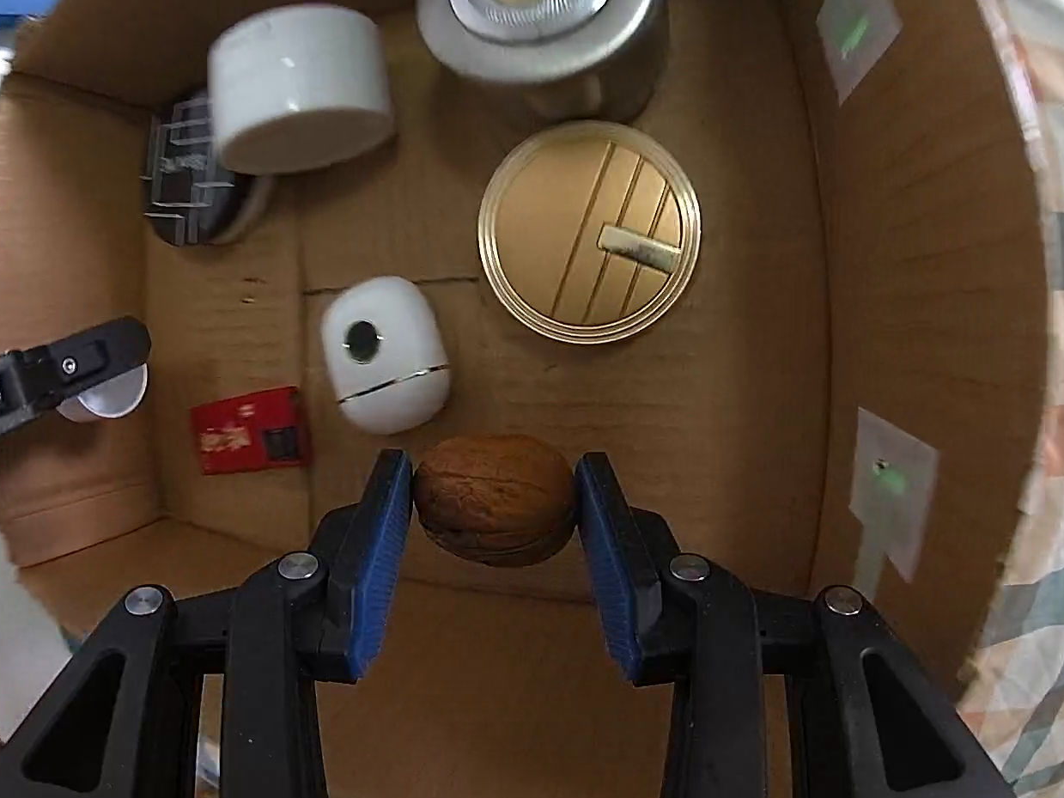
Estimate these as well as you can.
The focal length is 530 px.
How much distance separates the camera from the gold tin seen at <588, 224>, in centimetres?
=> ~13.7 centimetres
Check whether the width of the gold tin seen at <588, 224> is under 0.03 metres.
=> Nope
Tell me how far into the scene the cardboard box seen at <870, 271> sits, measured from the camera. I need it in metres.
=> ~0.118 metres
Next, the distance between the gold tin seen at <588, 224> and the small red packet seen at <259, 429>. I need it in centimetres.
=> ~15.5 centimetres
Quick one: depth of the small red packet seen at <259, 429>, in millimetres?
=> ~203 millimetres
